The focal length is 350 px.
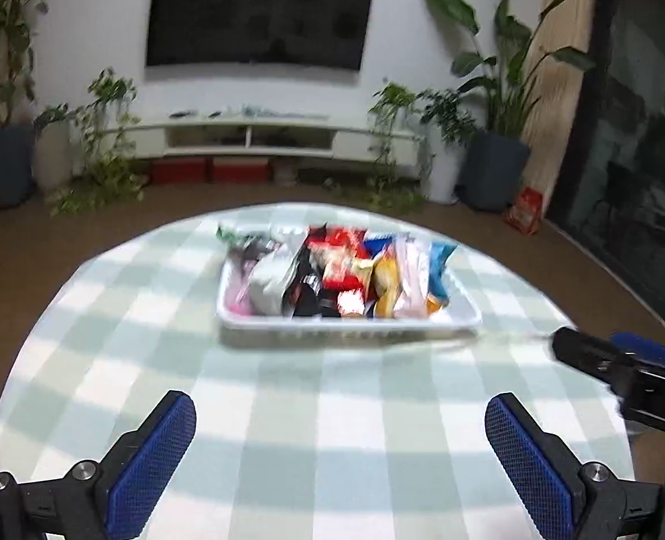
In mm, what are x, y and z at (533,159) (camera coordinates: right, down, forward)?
(1390, -797, 2101)

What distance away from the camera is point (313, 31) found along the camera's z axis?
174.0 centimetres

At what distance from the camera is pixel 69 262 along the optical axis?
1171mm

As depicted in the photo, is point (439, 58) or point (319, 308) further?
point (439, 58)

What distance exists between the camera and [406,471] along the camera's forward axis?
219 mm

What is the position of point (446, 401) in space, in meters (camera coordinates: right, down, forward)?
(0.098, 0.113, 0.278)

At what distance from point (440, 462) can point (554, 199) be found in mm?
2728

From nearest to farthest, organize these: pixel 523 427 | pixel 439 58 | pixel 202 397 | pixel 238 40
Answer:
pixel 523 427 → pixel 202 397 → pixel 238 40 → pixel 439 58

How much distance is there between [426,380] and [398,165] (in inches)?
73.10

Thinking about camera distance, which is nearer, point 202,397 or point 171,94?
point 202,397

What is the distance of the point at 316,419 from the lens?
252 mm

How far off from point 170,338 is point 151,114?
2077 mm

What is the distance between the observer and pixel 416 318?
13.56 inches

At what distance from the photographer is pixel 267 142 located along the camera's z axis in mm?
1987

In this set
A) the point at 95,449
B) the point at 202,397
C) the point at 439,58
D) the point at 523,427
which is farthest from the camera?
the point at 439,58

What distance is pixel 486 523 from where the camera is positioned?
18.0 centimetres

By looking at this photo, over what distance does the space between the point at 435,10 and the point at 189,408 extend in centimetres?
248.3

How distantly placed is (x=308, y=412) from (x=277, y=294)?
107 mm

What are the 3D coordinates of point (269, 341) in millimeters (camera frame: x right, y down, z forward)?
(-59, 66, 318)

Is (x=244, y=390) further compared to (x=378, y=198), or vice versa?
(x=378, y=198)

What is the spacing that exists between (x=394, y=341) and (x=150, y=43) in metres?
2.192

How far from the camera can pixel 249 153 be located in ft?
6.363

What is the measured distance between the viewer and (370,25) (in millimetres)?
1773
